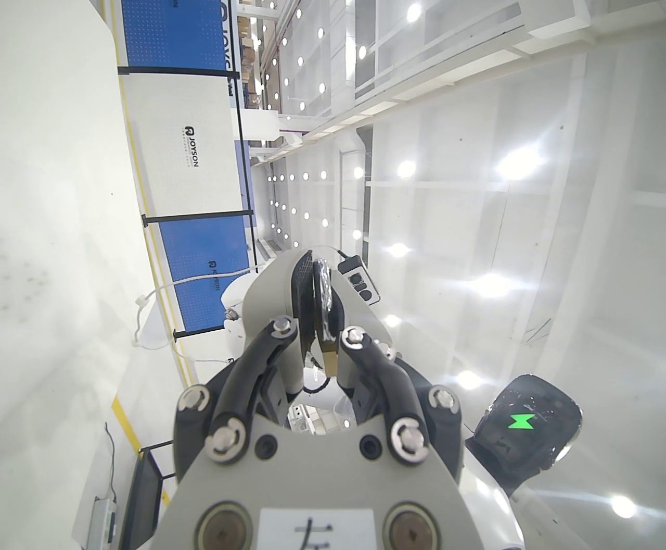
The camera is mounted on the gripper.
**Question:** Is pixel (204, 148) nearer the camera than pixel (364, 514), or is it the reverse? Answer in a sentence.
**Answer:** Between pixel (364, 514) and pixel (204, 148), the nearer to the camera turns out to be pixel (364, 514).

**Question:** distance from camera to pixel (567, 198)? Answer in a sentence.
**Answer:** The photo places pixel (567, 198) at a depth of 2.30 meters.

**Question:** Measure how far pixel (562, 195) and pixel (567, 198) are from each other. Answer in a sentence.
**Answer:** The segment joining pixel (562, 195) and pixel (567, 198) has a length of 0.08 meters.

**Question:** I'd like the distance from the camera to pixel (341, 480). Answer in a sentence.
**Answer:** Pixel (341, 480) has a depth from the camera of 0.06 meters.

